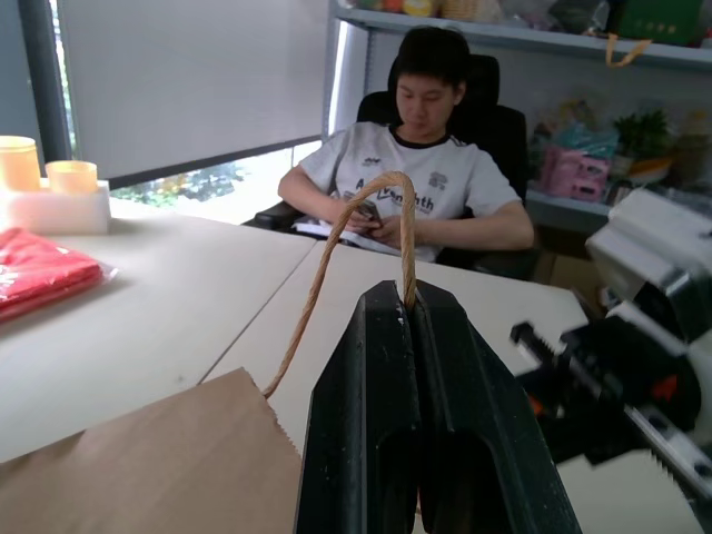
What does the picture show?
A gripper holding a paper bag by its handle at a white table, with a seated person looking at a phone in the background.
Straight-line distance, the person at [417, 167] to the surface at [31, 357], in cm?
88.7 cm
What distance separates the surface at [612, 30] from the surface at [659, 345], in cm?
139.8 cm
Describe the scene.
A black gripper holds the twisted tan handle of a brown paper bag over a white table. Across the table, a person in a white T-shirt sits in a black chair looking at a phone. Shelves with assorted items stand behind them, and a red plastic-wrapped item and yellow-orange cups are on the left.
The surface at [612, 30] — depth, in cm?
122.7 cm
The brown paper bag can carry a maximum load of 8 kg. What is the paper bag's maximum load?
8 kg
